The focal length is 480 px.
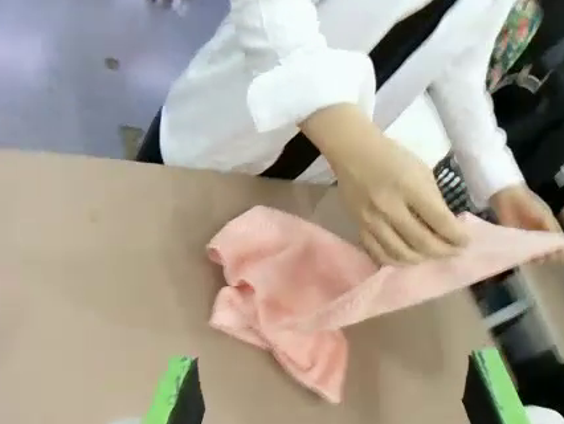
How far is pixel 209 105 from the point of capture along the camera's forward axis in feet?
2.61

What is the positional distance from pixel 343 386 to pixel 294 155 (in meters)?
0.43

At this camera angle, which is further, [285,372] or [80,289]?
[285,372]

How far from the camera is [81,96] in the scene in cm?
190.2

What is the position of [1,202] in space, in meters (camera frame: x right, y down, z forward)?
(-0.364, -0.016, 0.552)

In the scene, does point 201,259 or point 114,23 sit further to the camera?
point 114,23

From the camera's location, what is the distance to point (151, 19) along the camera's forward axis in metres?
2.50

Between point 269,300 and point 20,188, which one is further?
point 269,300

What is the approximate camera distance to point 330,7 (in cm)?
66.2

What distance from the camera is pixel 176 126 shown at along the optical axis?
0.85 metres

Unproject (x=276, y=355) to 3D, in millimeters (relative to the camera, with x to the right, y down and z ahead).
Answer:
(-12, 216, 702)

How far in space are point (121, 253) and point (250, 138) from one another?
30.3 cm

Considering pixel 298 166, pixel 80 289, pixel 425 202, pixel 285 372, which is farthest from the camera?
pixel 298 166

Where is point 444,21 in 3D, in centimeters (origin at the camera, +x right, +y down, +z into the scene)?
(25.9, -31.6, 71.6)

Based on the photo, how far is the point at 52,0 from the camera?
206.7 centimetres

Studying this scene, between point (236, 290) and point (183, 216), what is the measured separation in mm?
142

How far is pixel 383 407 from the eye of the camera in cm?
76.9

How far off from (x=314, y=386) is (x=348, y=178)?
368 mm

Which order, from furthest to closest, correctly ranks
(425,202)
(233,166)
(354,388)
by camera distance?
(233,166) > (354,388) > (425,202)

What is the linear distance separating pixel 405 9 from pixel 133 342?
60.4cm

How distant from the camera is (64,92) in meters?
1.85

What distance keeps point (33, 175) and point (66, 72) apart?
155.3 cm

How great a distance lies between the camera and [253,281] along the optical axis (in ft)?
2.44
